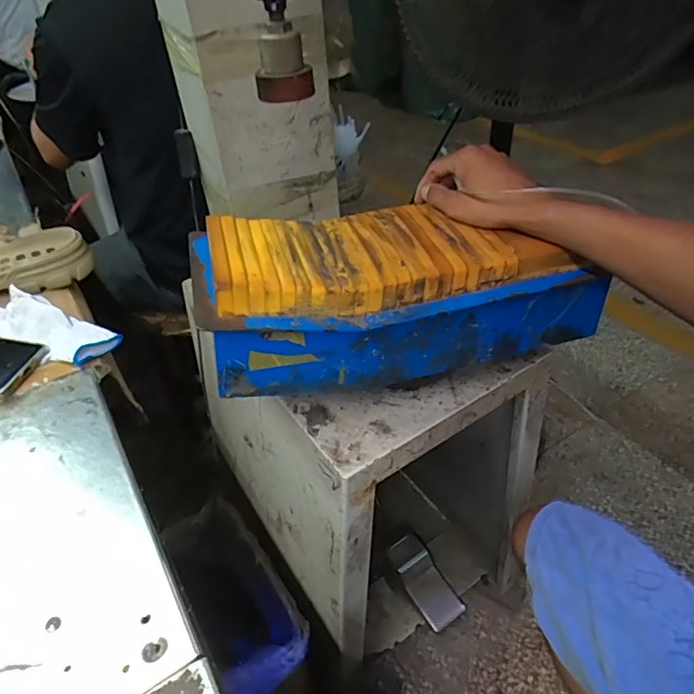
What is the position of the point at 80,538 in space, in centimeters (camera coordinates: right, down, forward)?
(-21.0, 15.1, 41.1)

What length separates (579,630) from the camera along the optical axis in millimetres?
570

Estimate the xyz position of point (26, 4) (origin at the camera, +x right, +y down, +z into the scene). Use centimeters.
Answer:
(-103.2, -110.0, 167.3)

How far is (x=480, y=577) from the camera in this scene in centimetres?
105.6

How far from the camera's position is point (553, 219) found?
0.46 meters

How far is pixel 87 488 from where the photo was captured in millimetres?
443

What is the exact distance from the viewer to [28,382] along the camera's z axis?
0.54 meters

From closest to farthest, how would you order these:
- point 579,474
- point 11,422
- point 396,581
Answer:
1. point 11,422
2. point 396,581
3. point 579,474

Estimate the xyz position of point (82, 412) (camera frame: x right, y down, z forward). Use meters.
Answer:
(-0.261, 0.064, 0.512)

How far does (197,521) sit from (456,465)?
48.7 cm

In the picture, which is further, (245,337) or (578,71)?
(578,71)

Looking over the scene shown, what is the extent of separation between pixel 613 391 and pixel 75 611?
135.9 centimetres

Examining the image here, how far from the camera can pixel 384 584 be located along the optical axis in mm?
1059

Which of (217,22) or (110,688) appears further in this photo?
(217,22)

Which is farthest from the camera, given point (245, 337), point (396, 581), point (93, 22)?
point (396, 581)

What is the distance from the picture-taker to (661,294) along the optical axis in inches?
16.32

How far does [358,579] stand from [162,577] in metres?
0.30

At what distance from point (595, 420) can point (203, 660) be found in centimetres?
122.1

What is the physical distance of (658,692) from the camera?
1.603 ft

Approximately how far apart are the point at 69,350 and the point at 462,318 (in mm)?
427

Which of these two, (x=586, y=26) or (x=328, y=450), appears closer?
(x=328, y=450)

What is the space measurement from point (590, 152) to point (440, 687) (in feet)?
7.03

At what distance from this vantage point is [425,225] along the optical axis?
0.53m
